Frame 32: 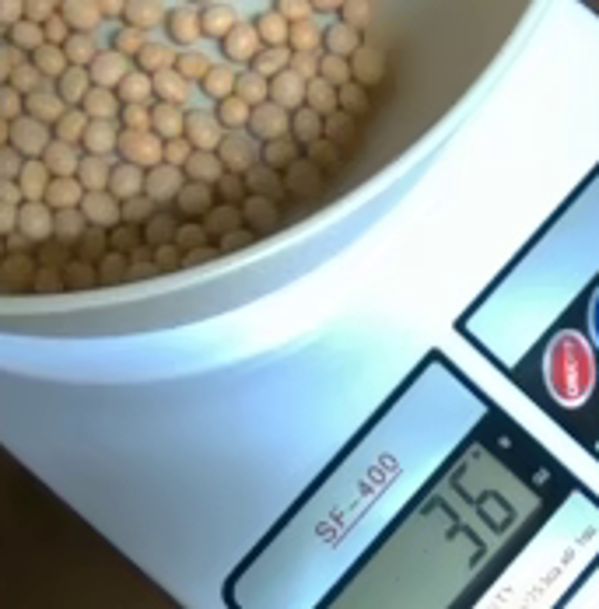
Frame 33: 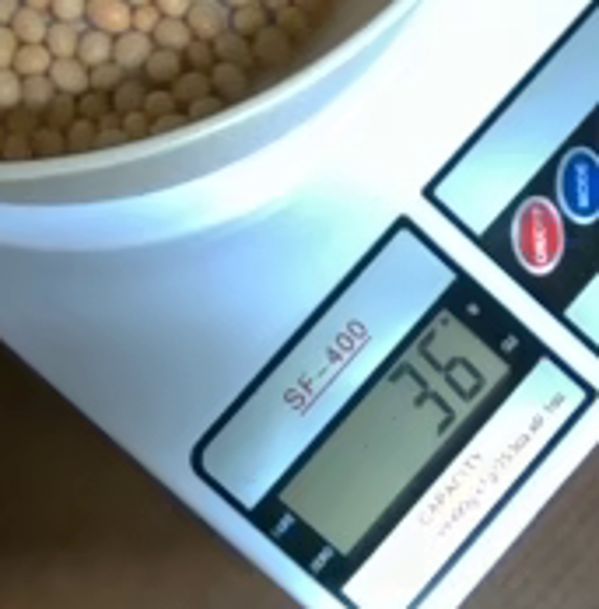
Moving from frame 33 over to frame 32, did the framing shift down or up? up
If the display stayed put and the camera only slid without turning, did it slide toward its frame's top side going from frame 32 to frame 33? no
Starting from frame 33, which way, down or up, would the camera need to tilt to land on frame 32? up
